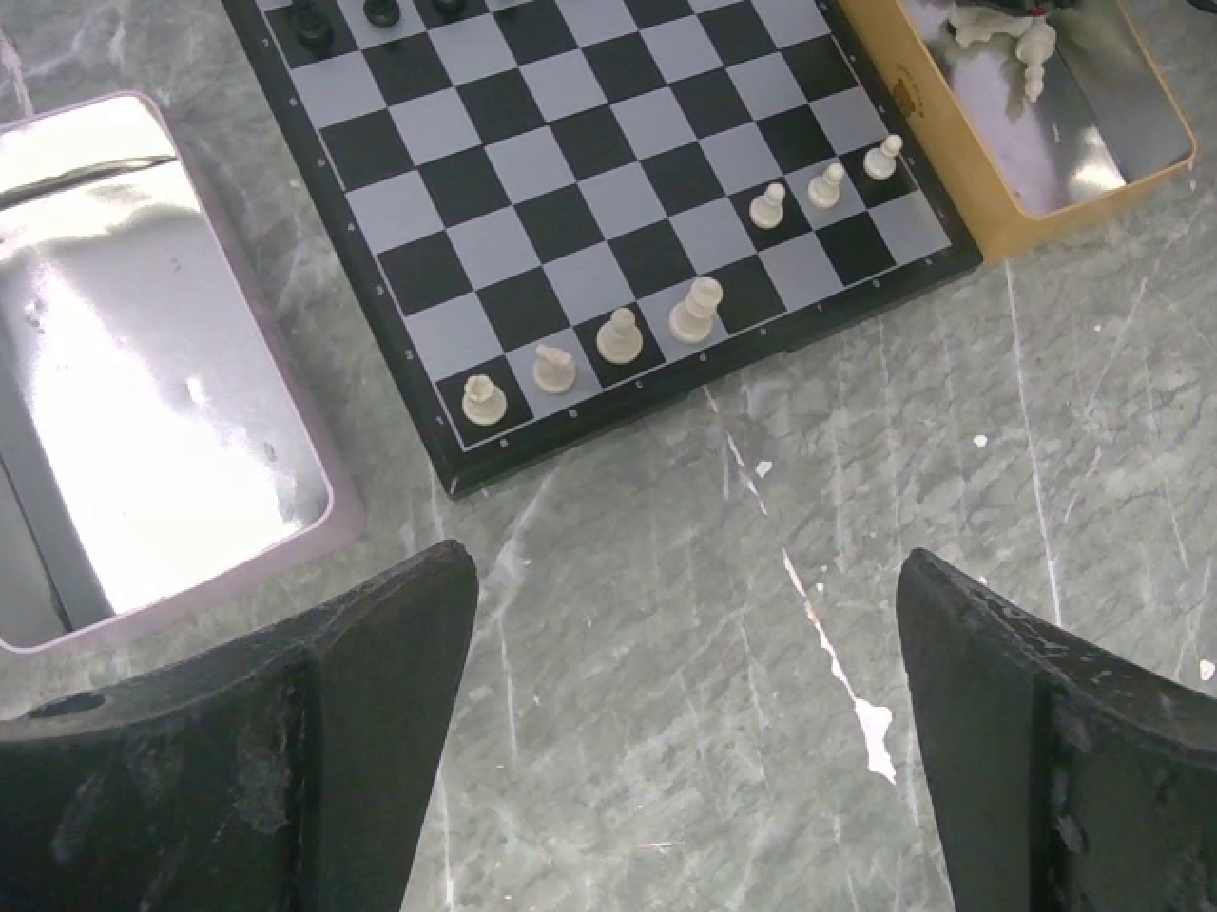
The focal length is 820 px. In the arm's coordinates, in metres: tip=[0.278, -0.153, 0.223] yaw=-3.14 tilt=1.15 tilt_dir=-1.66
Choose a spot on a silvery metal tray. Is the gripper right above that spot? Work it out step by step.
Silvery metal tray: pixel (122, 399)
Spot straight below the gripper: (606, 624)
Offset right in the image ~ -0.204 m
Offset up in the image ~ 0.085 m
Image right, in the arm's axes = (cos(yaw), sin(yaw)) = (cos(-3.14), sin(-3.14)) = (-1.000, -0.002)
Image up, in the arm's axes = (-sin(yaw), cos(yaw)) = (0.002, -1.000)
Move = offset right * image right + offset up * image up = -0.204 * (-1.000, -0.002) + 0.085 * (0.002, -1.000) = (0.204, -0.085) m
Goal = tip + move = (0.278, -0.153) + (0.204, -0.085) = (0.482, -0.238) m
Length of the move = sqrt(0.204**2 + (-0.085)**2) = 0.221 m
Lined up (within 0.02 m)? 0.221 >= 0.02, so no
